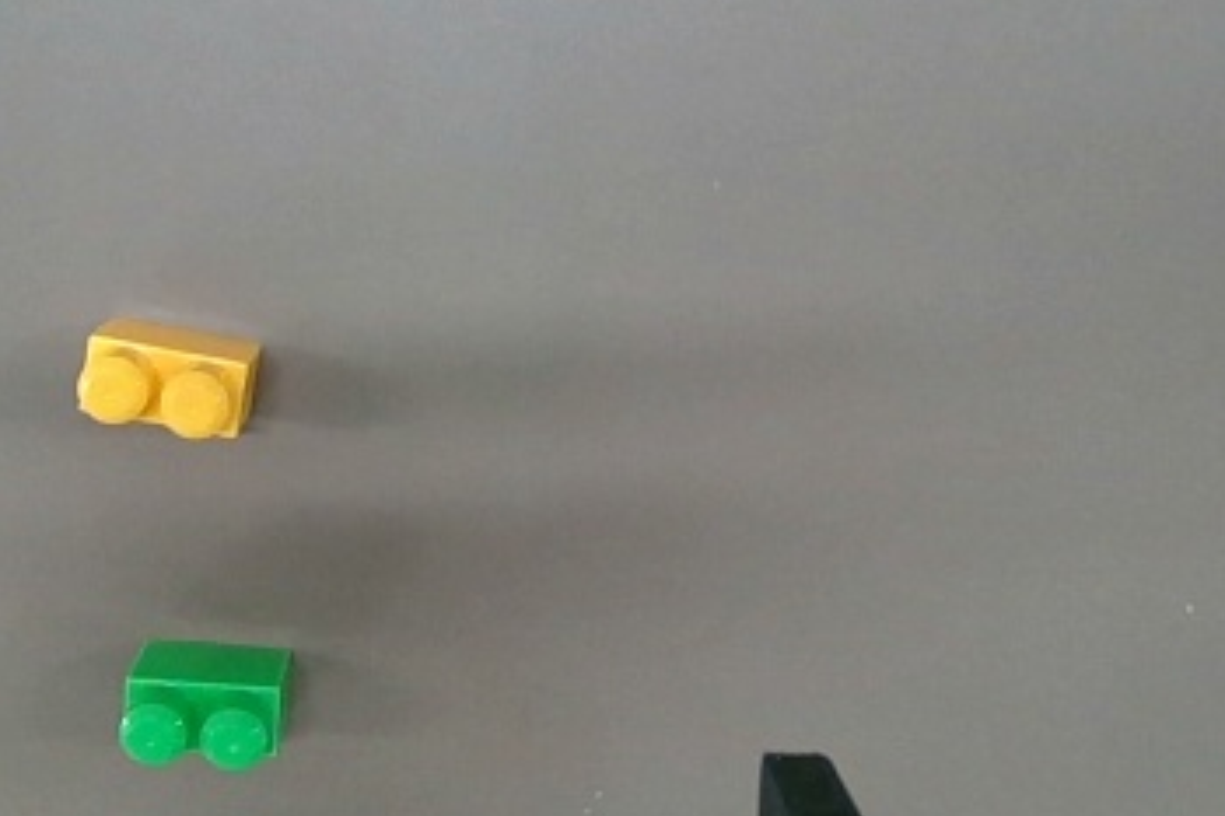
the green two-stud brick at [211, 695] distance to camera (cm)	54.7
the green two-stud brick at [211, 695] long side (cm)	6.6
